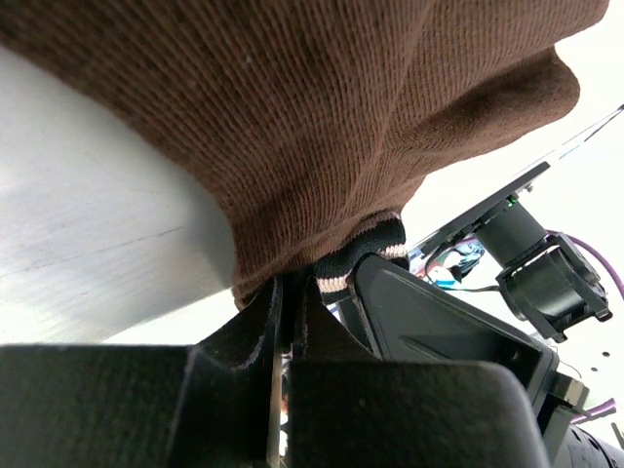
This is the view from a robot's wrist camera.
- the spot at column 247, row 422 distance from lens: 5.6 centimeters
- the striped cuff @ column 365, row 250 z-depth: 14.9 centimeters
- lens-to-spot at column 170, row 298 distance: 11.1 centimeters
- the spot at column 494, row 95 camera range: 10.2 centimeters
- the spot at column 337, row 309 camera depth: 17.5 centimeters
- the spot at column 224, row 262 distance to camera: 11.4 centimeters
- depth reading for the spot at column 182, row 223: 8.0 centimeters
